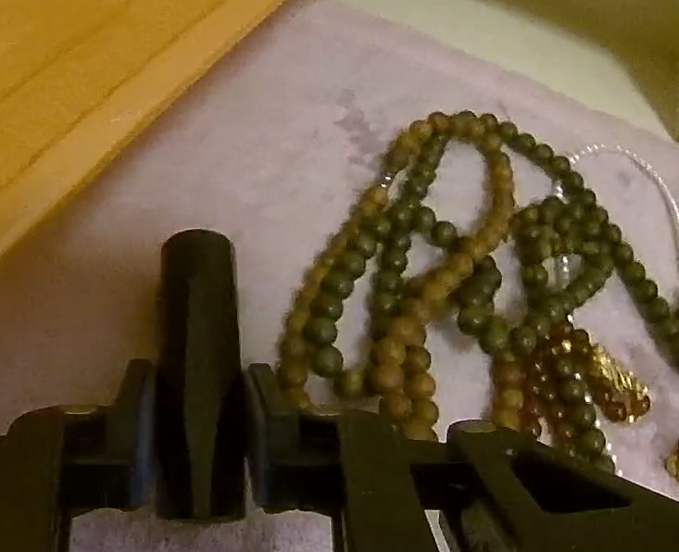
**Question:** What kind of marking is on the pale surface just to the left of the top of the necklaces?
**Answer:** A darker, greyish smudge

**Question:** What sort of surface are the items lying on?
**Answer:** They are lying on a flat, pale pinkish surface.

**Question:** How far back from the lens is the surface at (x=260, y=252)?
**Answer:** about 0.198 m

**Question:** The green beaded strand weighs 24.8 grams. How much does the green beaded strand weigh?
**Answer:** 24.8 grams

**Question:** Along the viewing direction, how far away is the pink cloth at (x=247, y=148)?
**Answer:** about 0.224 m

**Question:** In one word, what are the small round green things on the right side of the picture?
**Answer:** Beads

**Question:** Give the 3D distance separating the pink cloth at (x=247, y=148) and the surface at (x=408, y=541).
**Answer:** about 0.175 m

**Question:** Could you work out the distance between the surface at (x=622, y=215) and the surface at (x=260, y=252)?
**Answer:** about 0.133 m

